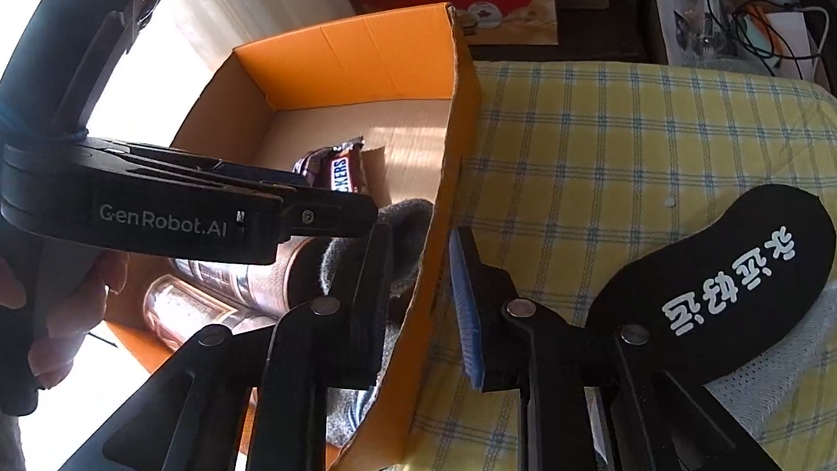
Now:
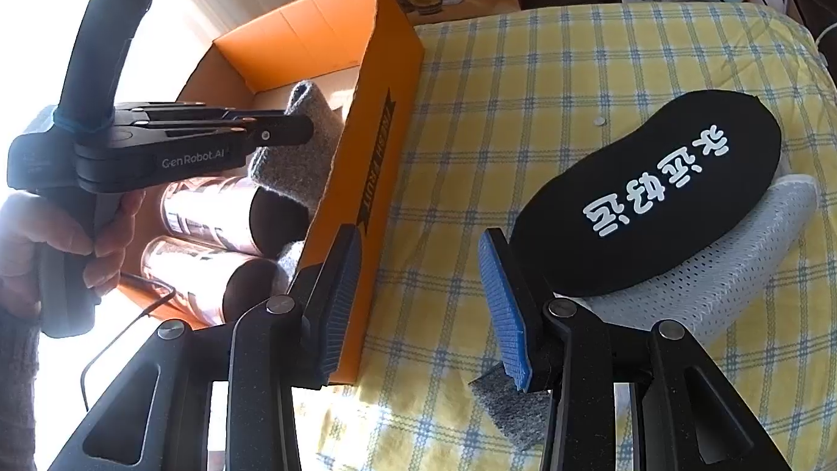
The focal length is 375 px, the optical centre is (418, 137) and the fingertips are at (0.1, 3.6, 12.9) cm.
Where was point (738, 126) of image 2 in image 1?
[804, 230]
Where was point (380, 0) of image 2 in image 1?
[457, 43]
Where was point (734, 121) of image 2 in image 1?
[801, 223]
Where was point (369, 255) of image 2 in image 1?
[419, 320]
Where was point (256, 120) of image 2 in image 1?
[295, 190]
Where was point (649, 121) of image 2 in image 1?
[725, 215]
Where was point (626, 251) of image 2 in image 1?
[699, 351]
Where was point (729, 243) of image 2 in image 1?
[787, 345]
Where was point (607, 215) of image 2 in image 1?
[684, 314]
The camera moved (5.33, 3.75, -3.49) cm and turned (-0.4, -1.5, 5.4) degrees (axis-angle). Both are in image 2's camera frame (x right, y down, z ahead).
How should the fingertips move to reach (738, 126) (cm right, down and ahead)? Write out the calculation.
Match in image 1: (804, 230)
Lens distortion: too large to triangulate
Depth ≈ 15.3 cm
Right of the camera ≈ 18.0 cm
Down from the camera ≈ -0.6 cm
From the fingertips = (right, down, depth) − fingertips = (18.0, -0.6, 15.3) − (0.1, 3.6, 12.9) = (17.9, -4.2, 2.4) cm
Would the fingertips close on that exact spot? no
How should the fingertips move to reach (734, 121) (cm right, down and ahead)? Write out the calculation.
Match in image 1: (801, 223)
Lens distortion: too large to triangulate
Depth ≈ 15.6 cm
Right of the camera ≈ 17.9 cm
Down from the camera ≈ -0.9 cm
From the fingertips = (right, down, depth) − fingertips = (17.9, -0.9, 15.6) − (0.1, 3.6, 12.9) = (17.8, -4.5, 2.7) cm
Would the fingertips close on that exact spot? no
